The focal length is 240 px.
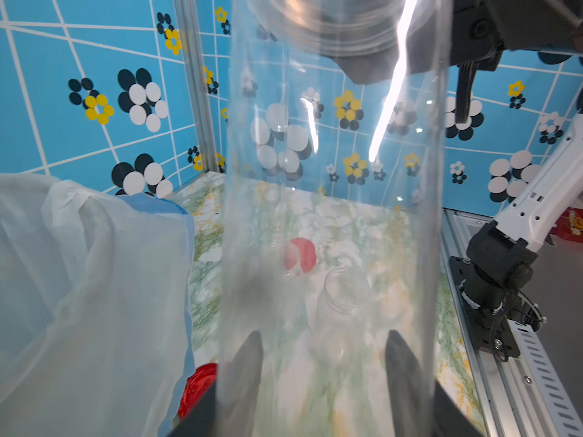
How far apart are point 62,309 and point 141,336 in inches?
2.42

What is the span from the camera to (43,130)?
1.494ft

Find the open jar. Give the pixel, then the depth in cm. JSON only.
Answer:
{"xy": [344, 294], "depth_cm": 11.9}

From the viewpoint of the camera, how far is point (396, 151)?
0.070m

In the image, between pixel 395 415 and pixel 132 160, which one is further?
pixel 132 160

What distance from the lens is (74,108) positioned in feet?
1.593

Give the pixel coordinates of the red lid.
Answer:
(305,255)

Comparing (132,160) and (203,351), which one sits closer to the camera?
(203,351)

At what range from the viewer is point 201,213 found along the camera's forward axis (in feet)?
2.138

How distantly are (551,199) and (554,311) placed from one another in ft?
0.825

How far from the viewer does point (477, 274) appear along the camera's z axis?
15.79 inches

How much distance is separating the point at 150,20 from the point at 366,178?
28.15 inches

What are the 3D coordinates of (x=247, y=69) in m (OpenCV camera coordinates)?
(-0.019, -0.065, 0.113)

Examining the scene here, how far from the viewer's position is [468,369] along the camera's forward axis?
0.351m

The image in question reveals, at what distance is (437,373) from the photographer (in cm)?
34.8

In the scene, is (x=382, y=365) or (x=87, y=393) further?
(x=87, y=393)

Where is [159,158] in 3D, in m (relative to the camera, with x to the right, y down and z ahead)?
(-0.340, -0.152, 0.681)

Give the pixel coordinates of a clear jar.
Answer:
(331, 178)

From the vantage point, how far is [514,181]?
58.8 centimetres

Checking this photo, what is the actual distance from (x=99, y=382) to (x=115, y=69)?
593 mm
